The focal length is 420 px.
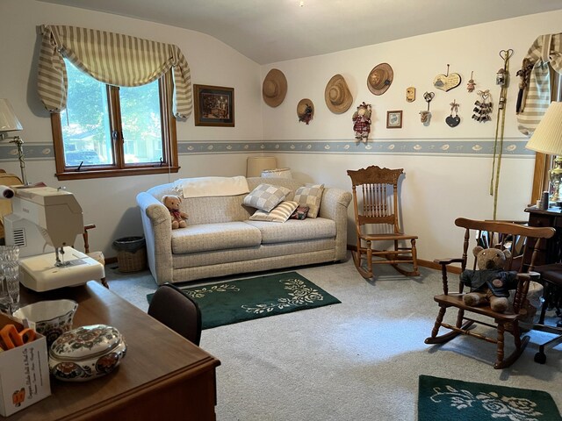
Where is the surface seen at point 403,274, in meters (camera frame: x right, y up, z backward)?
(1.14, -0.60, -3.90)

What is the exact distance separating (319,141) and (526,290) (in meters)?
3.03

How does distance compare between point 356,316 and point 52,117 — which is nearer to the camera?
point 356,316

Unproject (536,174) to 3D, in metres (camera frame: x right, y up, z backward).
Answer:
(2.05, 0.29, -3.36)

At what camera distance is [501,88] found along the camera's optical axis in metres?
3.47

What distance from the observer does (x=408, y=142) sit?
4.13m

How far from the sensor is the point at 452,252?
395 centimetres

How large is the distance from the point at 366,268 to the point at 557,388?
203 cm

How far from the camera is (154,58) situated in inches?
172

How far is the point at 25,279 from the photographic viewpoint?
142cm

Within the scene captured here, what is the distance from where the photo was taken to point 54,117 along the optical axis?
3.88 meters

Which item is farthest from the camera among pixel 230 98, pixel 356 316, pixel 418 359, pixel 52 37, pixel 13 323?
pixel 230 98

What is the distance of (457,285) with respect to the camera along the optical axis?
3609mm

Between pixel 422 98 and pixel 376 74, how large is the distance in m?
0.57

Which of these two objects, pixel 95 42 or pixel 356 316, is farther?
pixel 95 42

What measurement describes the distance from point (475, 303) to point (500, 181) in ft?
5.25

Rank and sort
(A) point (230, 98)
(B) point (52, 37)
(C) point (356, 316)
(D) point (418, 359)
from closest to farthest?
(D) point (418, 359) < (C) point (356, 316) < (B) point (52, 37) < (A) point (230, 98)

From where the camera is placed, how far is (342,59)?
14.9 ft

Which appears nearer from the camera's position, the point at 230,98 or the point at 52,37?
the point at 52,37

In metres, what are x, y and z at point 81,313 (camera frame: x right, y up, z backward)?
(-0.59, -0.31, -1.24)

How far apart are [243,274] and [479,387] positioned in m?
2.25

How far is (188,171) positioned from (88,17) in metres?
1.81

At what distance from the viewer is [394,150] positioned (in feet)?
13.9
